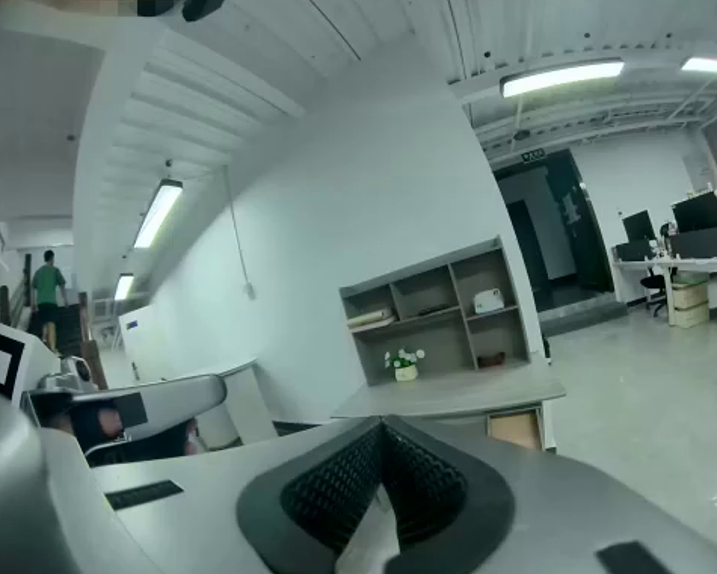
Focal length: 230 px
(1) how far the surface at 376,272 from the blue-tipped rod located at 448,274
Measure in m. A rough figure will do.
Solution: not in view
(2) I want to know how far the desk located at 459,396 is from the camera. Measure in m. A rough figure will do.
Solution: 0.8
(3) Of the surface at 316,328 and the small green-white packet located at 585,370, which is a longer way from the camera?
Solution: no small green-white packet in view
